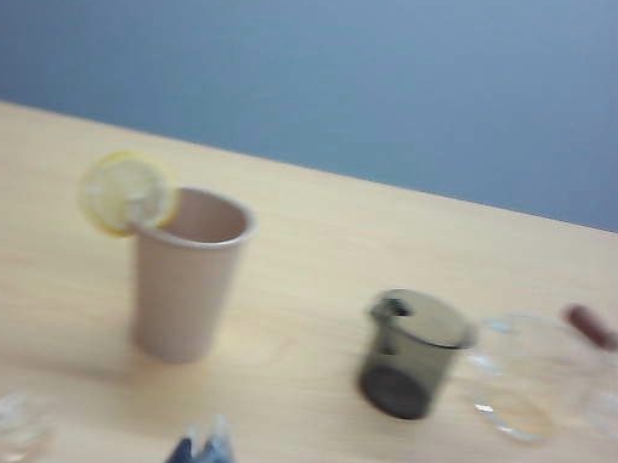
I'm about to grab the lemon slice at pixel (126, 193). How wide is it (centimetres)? 5.2 centimetres
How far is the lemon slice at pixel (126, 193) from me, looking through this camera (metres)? 0.315 metres
